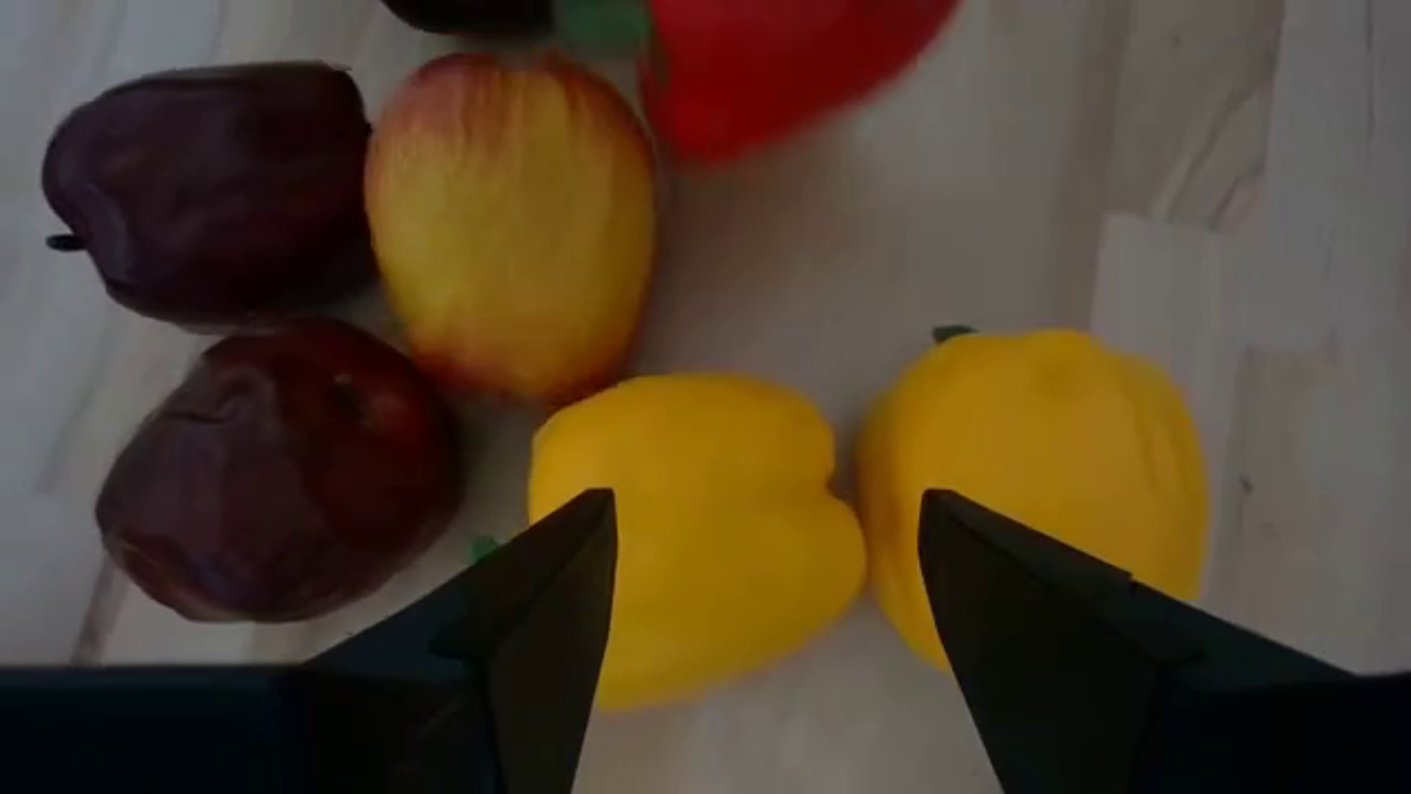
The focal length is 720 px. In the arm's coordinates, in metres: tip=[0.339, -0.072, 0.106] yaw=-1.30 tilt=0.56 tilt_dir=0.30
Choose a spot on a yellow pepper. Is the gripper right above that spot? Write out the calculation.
Yellow pepper: at (688, 526)
Spot straight below the gripper: (763, 536)
Gap right in the picture ≈ -0.015 m
Gap up in the picture ≈ 0.002 m
Picture right, in the arm's axes = (cos(yaw), sin(yaw)) = (cos(-1.30), sin(-1.30)) = (0.267, -0.964)
Picture up, in the arm's axes = (-sin(yaw), cos(yaw)) = (0.964, 0.267)
Move = gap right * picture right + gap up * picture up = -0.015 * (0.267, -0.964) + 0.002 * (0.964, 0.267) = (-0.002, 0.015) m
Goal = tip + move = (0.339, -0.072) + (-0.002, 0.015) = (0.337, -0.057) m
Distance to move = sqrt((-0.002)^2 + 0.015^2) = 0.015 m
Lined up (within 0.02 m)? 0.015 < 0.02, so yes
